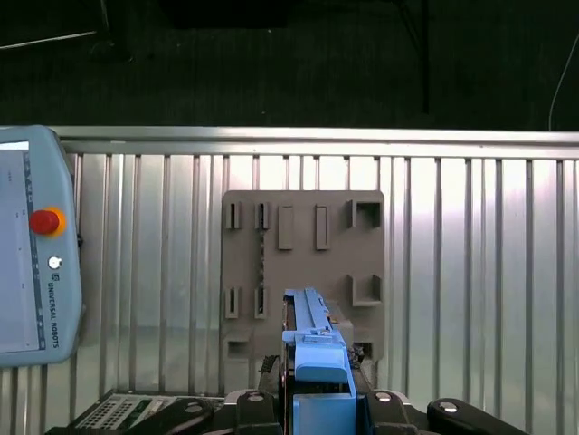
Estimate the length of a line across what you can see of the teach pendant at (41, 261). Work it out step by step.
Real size ≈ 29.0 cm
Edges: (41, 126), (41, 363)
Size in pixels = 363 - 126 = 237 px
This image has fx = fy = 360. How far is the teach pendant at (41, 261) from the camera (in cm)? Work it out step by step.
Depth = focal length * real size / size in pixels = 360 * 29.0 / 237 = 44.1 cm
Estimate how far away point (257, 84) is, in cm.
131.6
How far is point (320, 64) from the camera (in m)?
1.310
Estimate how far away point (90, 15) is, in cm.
128.8
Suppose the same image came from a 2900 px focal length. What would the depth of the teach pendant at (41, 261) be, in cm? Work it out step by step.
Depth = focal length * real size / size in pixels = 2900 * 29.0 / 237 = 354.9 cm
